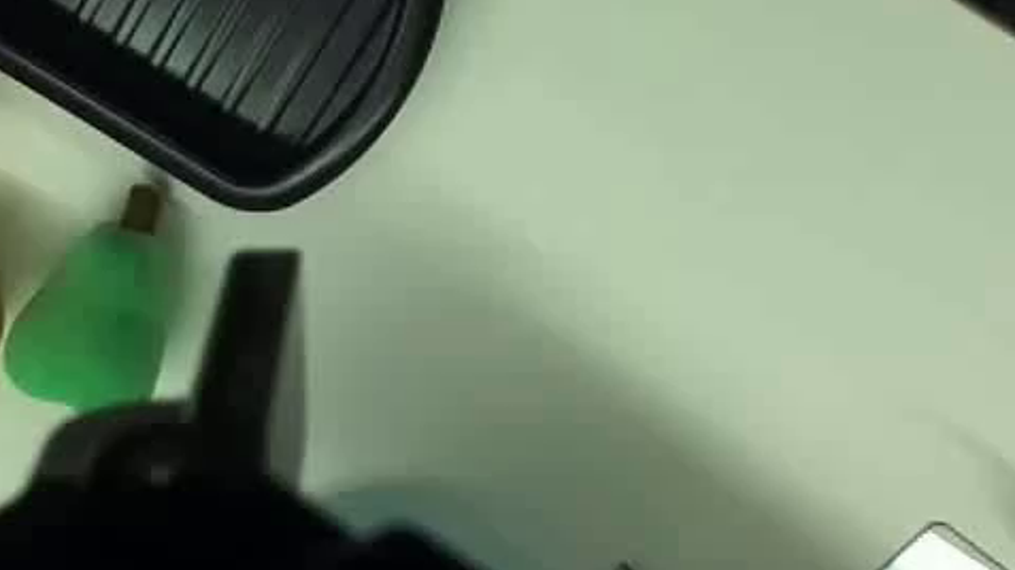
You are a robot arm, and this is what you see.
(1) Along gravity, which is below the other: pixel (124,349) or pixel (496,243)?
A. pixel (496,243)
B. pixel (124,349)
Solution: A
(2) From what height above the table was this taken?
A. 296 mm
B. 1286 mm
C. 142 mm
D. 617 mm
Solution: D
